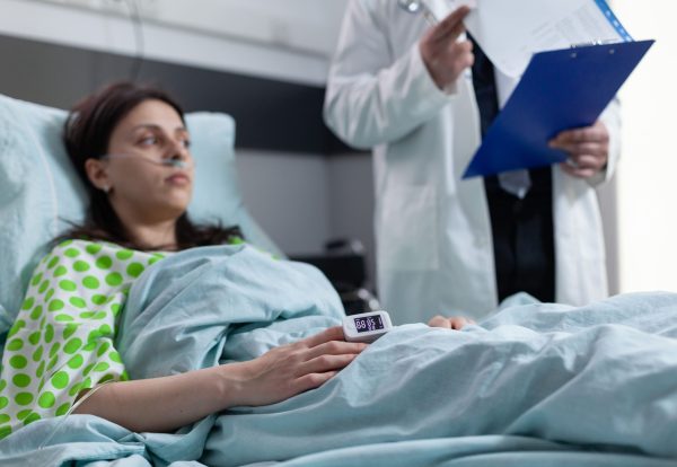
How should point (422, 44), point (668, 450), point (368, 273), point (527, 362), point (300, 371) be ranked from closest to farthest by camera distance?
point (668, 450), point (527, 362), point (300, 371), point (422, 44), point (368, 273)

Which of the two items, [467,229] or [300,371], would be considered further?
[467,229]

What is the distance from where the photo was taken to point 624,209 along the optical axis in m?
2.47

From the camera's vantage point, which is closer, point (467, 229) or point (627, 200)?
point (467, 229)

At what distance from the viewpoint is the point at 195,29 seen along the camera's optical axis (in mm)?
2410

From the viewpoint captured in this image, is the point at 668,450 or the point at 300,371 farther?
the point at 300,371

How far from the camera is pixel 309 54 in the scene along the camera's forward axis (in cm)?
289

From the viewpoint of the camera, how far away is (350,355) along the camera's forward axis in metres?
1.08

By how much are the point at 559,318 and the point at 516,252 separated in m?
0.74

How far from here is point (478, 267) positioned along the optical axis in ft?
5.85

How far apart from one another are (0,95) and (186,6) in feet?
2.86

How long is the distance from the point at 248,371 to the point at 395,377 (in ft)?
0.81

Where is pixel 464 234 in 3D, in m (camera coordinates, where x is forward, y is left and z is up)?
(1.82, -0.32, 0.00)

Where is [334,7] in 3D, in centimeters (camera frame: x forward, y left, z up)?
(299, 2, 95)

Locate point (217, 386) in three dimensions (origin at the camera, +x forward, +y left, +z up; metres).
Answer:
(1.09, 0.19, -0.23)

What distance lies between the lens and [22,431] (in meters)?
1.06

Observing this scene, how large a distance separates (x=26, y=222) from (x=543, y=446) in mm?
1165

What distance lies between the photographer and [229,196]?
198 centimetres

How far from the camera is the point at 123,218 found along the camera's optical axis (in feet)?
5.48

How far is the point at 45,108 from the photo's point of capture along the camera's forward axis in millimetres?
1752

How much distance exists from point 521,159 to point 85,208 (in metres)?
1.04

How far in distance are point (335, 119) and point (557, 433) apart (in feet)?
4.30

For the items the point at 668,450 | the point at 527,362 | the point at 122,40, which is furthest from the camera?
the point at 122,40
